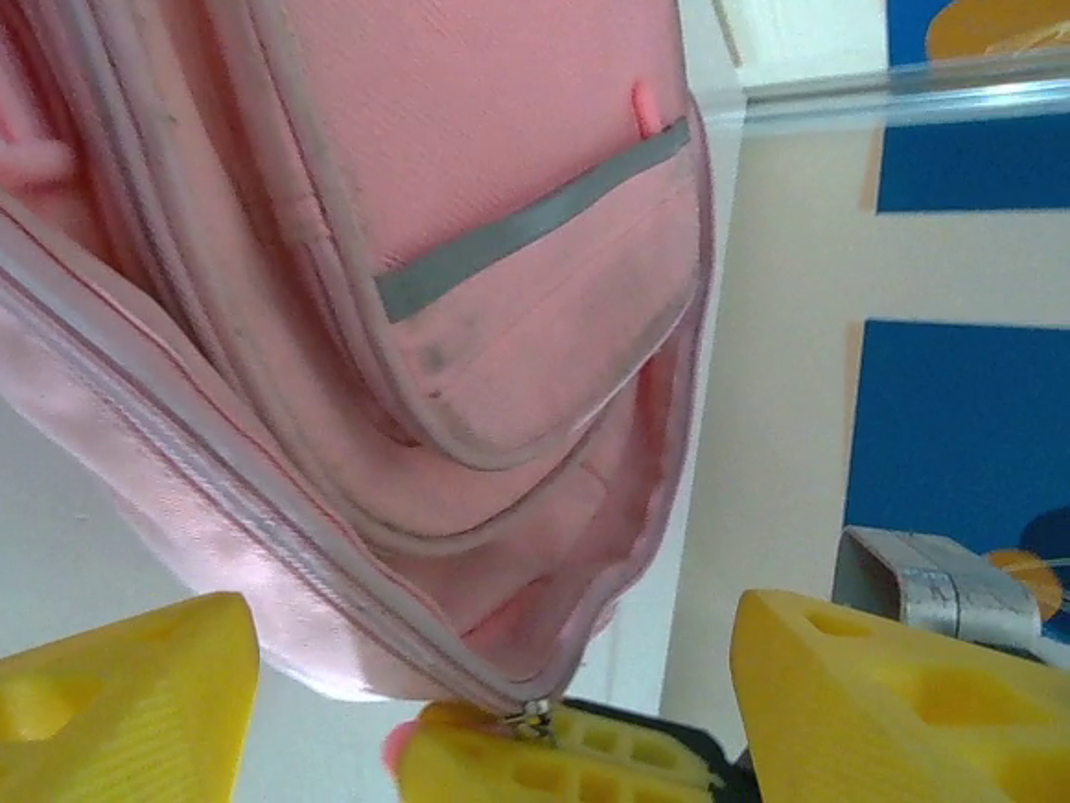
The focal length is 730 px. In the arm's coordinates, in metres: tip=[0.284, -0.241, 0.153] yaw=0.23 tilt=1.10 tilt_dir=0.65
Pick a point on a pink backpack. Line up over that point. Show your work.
Pink backpack: pixel (444, 104)
Where the gripper would land: (274, 569)
Offset right in the image ≈ 0.066 m
Offset up in the image ≈ 0.086 m
Image right, in the arm's axes = (cos(yaw), sin(yaw)) = (cos(0.23), sin(0.23)) = (0.974, 0.228)
Image up, in the arm's axes = (-sin(yaw), cos(yaw)) = (-0.228, 0.974)
Move = offset right · image right + offset up · image up = 0.066 · (0.974, 0.228) + 0.086 · (-0.228, 0.974) = (0.045, 0.099) m
New position = tip + move = (0.284, -0.241) + (0.045, 0.099) = (0.329, -0.142) m
Length of the move = √(0.045² + 0.099²) = 0.109 m
Already lined up (within 0.02 m)? 0.109 ≥ 0.02, so no
